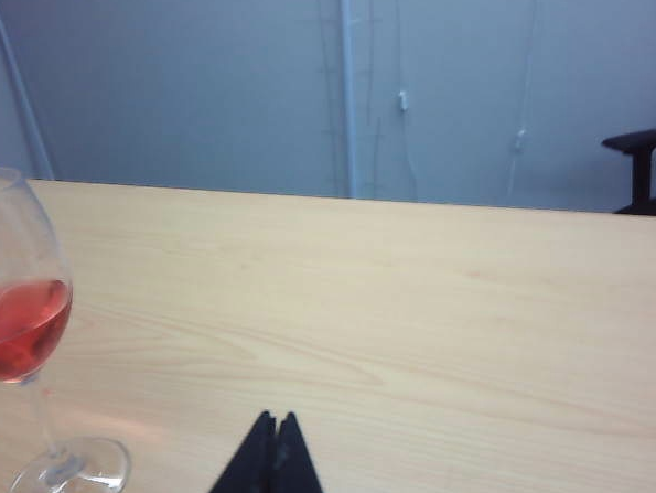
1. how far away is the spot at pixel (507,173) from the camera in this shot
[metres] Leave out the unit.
1.79
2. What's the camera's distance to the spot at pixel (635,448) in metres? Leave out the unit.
0.32
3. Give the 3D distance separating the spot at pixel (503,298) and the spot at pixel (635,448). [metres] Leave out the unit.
0.18
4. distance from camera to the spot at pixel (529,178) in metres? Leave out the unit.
1.76
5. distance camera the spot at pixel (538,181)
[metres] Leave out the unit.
1.76
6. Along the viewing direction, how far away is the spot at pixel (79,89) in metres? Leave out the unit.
2.23
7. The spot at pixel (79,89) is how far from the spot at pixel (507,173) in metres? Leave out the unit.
1.85
